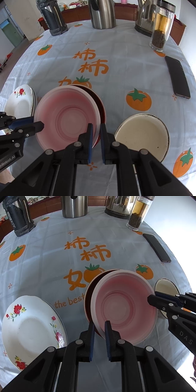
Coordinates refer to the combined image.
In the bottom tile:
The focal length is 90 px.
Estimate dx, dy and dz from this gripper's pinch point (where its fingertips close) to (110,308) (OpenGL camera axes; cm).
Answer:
(2.2, 1.5, -4.6)

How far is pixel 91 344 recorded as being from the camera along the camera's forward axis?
0.258 ft

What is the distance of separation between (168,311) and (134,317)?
7.7 cm

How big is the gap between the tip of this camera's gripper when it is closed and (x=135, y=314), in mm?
82

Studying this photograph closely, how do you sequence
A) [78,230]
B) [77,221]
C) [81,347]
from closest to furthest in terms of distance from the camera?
[81,347], [78,230], [77,221]

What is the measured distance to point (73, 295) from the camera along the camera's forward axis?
0.203m

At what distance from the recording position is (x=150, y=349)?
60 millimetres

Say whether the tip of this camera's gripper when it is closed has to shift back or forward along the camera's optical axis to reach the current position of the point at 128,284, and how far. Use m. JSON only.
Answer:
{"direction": "forward", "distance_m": 0.035}

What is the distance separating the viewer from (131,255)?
26.2cm

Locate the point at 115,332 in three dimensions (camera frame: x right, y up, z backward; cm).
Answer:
(1.9, -4.3, -9.4)

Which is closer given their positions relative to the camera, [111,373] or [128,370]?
[128,370]

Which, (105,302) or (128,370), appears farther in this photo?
(105,302)

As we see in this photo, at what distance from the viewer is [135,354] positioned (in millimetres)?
57

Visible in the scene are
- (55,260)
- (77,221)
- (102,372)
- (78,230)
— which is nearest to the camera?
(102,372)

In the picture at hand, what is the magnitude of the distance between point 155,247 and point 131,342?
0.368m

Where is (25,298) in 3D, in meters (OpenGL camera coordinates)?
(-0.151, -0.007, -0.149)

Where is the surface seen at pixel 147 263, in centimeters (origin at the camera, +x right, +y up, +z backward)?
(16.3, 10.4, -26.1)

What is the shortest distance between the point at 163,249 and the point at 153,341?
1.250 feet

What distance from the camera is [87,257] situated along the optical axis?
242 mm

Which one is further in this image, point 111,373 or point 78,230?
point 78,230

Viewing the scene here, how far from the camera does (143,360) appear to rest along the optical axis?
0.058 meters

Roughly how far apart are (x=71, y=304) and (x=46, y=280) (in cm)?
9.5

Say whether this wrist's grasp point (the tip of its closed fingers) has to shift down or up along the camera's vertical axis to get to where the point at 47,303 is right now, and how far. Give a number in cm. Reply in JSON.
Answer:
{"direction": "up", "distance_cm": 2.6}

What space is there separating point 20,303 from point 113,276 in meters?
0.196

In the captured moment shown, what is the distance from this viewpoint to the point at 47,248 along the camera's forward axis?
24.7cm

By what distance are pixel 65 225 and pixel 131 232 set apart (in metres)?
0.283

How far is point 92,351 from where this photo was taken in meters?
0.074
